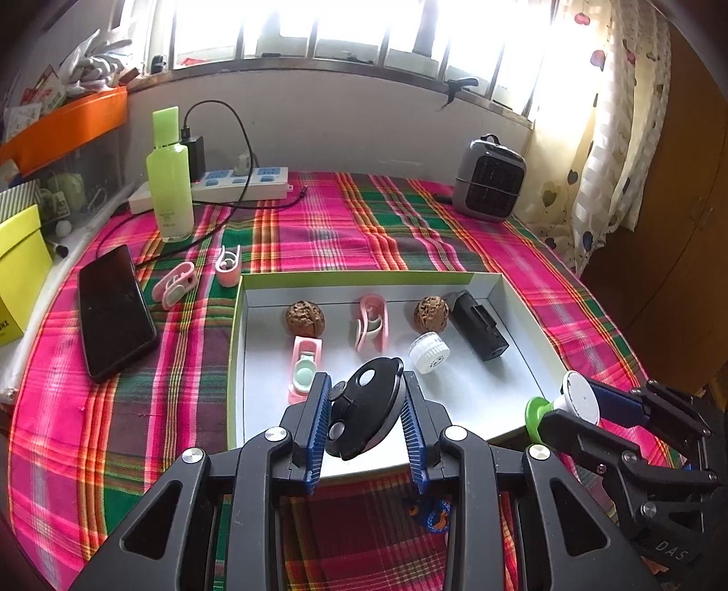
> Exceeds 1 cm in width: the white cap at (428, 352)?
yes
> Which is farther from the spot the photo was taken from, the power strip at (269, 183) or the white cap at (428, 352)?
the power strip
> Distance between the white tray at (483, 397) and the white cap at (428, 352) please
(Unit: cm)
I get 6.3 cm.
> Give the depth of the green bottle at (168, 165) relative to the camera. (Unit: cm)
20.5 cm.
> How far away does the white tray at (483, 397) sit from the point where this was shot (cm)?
It's about 19.5 cm away.
